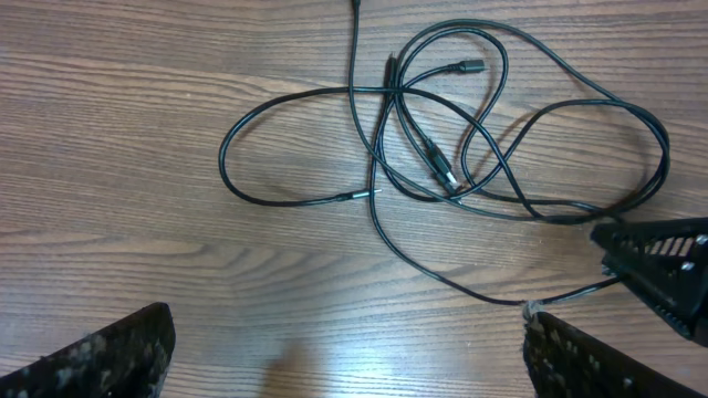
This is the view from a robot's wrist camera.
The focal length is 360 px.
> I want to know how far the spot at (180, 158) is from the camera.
33.7 centimeters.
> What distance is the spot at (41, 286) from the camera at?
34.1 centimeters.
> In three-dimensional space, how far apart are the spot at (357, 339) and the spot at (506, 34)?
33.0 centimeters.
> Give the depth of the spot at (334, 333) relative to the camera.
35.7 centimeters.
